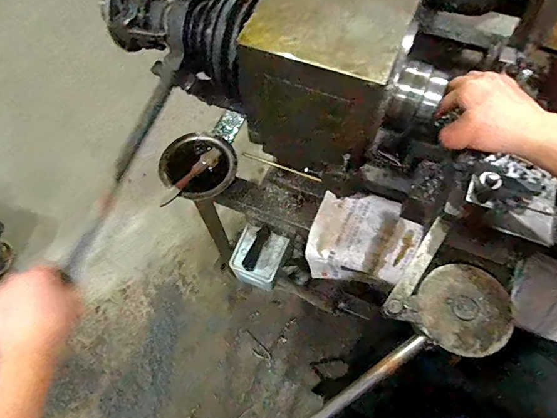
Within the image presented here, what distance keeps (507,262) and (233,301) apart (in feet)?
3.321

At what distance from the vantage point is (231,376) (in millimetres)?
1200

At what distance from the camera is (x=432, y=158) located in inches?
19.80

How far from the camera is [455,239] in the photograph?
449mm

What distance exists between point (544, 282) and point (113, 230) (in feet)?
4.618

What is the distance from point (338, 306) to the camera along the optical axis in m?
1.045

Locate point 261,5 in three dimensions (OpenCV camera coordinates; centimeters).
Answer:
(-2.1, -24.2, 43.4)

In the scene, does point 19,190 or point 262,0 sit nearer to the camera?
point 262,0

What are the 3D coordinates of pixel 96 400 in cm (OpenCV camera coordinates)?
(-61.5, 64.7, 117.4)

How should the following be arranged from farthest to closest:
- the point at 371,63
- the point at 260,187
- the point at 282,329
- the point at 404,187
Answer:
the point at 282,329 → the point at 260,187 → the point at 404,187 → the point at 371,63

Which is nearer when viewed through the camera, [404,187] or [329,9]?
[329,9]

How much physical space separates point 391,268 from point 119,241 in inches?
45.00

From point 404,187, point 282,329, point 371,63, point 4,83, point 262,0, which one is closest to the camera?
point 371,63

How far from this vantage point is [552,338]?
57.0 centimetres

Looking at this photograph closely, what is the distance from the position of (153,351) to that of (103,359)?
0.186 m

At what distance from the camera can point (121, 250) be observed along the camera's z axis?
4.519 ft

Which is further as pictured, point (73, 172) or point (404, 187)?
point (73, 172)

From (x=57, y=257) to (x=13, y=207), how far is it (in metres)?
0.280

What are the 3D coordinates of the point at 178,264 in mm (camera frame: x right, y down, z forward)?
(-382, 213, 1344)

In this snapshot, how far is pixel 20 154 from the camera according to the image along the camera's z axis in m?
1.486

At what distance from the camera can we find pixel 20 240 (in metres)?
1.452

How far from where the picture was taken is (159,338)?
4.097 feet

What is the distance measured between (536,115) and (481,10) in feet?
1.317
